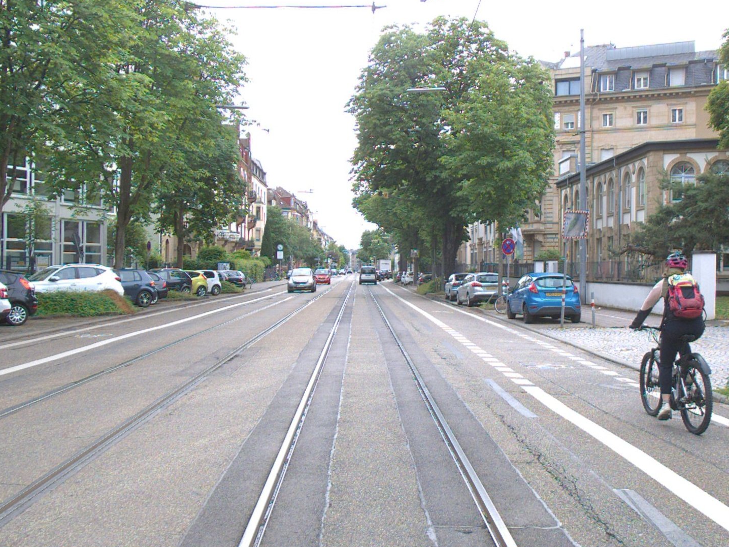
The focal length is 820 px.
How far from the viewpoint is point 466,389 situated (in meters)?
10.7

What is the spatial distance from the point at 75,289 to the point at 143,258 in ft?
97.1

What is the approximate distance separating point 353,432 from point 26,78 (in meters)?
20.4

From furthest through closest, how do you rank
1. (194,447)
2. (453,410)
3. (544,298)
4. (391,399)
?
1. (544,298)
2. (391,399)
3. (453,410)
4. (194,447)

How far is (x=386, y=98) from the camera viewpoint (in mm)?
45102

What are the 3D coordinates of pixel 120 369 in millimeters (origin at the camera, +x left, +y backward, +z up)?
(3689, -12598, -1393)

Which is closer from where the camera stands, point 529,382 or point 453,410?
point 453,410

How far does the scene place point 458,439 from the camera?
7.43 metres

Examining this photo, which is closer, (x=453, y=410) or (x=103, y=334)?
(x=453, y=410)

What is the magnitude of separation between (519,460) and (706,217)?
107 ft

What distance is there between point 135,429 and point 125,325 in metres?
15.5

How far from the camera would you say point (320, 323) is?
22.9m

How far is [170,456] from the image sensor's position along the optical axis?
6594 mm

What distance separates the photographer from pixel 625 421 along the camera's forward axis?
8.59m

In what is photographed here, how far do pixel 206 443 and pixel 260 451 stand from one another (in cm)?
49

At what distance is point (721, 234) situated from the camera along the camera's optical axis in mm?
38379

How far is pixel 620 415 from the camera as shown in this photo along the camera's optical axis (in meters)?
9.06

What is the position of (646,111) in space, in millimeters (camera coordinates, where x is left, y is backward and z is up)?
(-24306, -69554, 13326)

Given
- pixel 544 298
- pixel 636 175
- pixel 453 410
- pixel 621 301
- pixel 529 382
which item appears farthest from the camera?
pixel 636 175

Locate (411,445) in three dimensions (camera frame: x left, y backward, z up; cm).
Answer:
(-41, -714, -143)

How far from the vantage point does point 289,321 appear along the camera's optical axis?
24043mm

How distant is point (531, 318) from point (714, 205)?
45.2ft

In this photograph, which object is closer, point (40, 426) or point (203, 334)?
point (40, 426)
